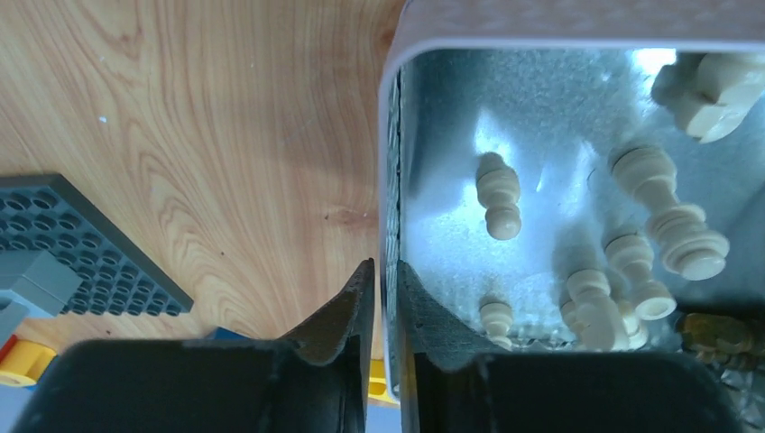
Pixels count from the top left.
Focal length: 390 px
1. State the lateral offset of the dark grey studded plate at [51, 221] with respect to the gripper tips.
Left: 18.0 centimeters
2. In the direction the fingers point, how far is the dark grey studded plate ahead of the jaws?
~4.9 centimeters
